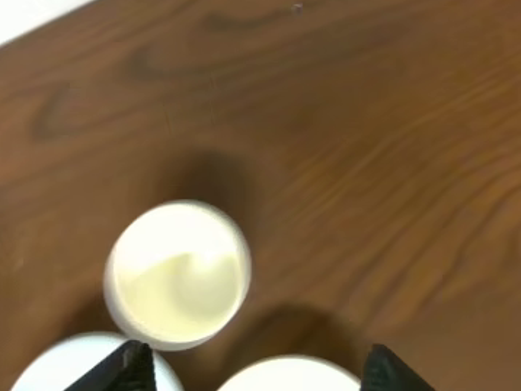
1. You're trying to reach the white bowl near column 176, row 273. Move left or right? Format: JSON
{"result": "left"}
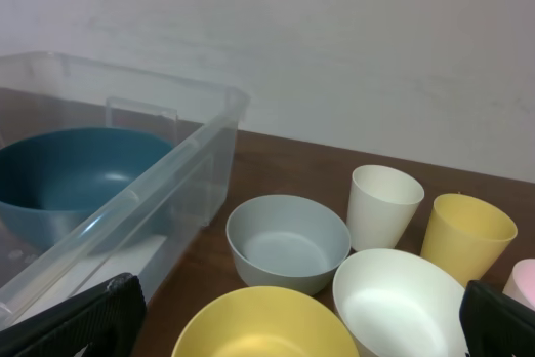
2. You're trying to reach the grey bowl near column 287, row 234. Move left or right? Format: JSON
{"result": "left"}
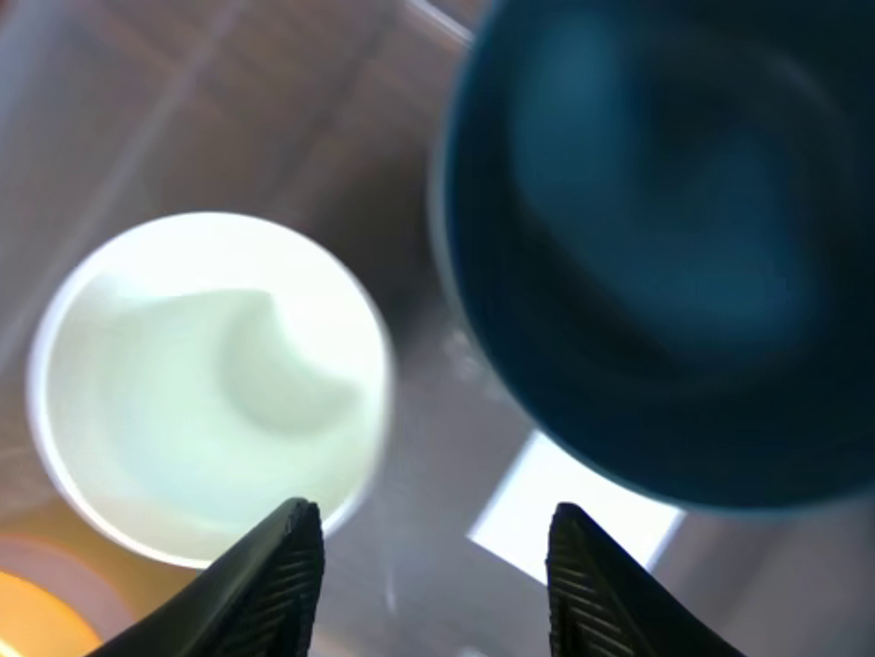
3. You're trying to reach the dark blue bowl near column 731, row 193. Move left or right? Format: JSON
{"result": "right"}
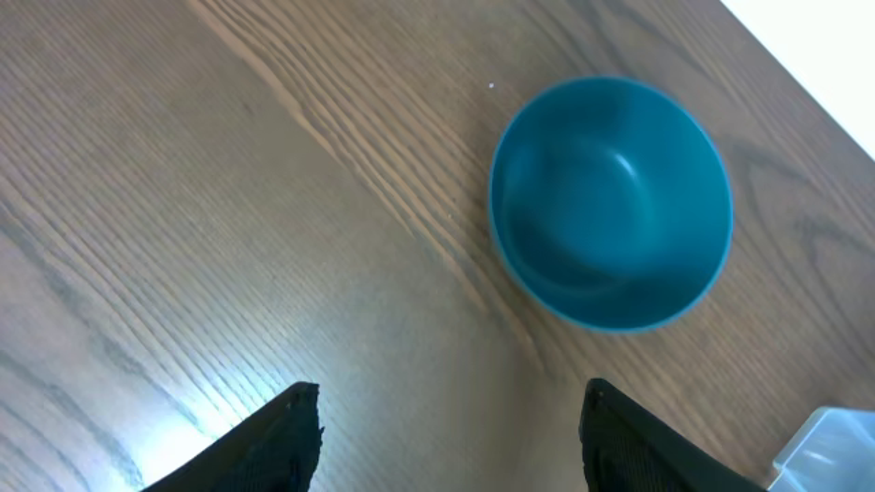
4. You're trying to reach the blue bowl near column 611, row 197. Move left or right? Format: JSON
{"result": "right"}
